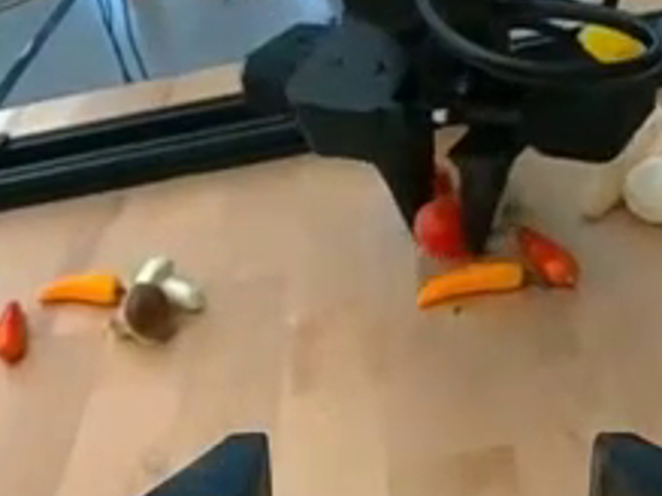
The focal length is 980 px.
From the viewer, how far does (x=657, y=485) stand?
0.090 m

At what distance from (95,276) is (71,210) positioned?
0.117 m

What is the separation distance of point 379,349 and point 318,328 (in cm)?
3.7

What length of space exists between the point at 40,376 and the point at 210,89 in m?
0.297

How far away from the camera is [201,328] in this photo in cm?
48.4

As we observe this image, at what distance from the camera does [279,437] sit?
406 millimetres

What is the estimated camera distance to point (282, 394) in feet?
1.406

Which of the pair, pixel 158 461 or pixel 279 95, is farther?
pixel 279 95

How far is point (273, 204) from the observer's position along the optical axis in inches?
22.72

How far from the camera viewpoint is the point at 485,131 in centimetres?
42.3

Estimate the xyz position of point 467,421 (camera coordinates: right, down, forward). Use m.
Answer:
(0.055, 0.070, 0.388)

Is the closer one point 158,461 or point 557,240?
point 158,461

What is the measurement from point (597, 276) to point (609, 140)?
0.083 m

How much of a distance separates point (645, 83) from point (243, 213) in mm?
257

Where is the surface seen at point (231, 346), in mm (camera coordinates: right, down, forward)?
(-47, 47, 466)

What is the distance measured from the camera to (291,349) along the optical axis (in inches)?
17.85

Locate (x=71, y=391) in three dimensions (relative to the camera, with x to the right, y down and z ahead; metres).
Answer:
(-0.123, 0.069, 0.464)

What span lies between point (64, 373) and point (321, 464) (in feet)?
0.522

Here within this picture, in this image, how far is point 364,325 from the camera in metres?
0.457

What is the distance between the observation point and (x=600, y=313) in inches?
16.82
